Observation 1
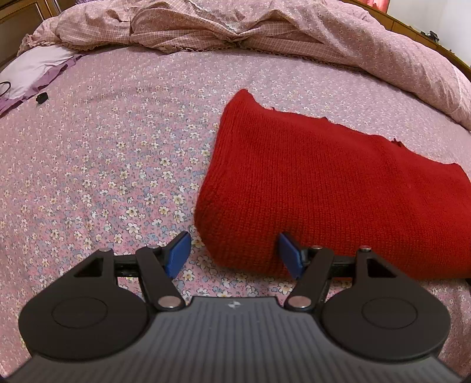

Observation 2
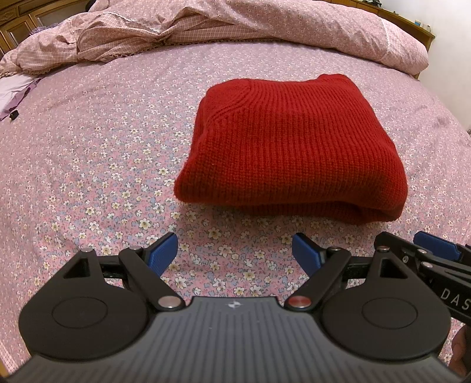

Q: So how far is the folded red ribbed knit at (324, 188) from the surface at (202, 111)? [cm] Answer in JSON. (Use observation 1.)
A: {"answer_cm": 21.3}
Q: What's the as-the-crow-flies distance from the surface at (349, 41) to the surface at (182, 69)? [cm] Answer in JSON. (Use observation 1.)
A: {"answer_cm": 44.0}
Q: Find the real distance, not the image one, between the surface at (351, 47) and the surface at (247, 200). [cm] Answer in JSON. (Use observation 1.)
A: {"answer_cm": 56.8}
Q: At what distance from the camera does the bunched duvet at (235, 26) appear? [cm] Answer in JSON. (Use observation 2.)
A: {"answer_cm": 53.8}
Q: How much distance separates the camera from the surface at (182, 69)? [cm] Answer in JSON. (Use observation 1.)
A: {"answer_cm": 40.2}
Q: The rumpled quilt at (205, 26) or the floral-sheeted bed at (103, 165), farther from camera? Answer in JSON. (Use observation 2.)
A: {"answer": "rumpled quilt"}
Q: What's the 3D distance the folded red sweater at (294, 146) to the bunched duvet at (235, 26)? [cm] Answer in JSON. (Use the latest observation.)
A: {"answer_cm": 58.2}
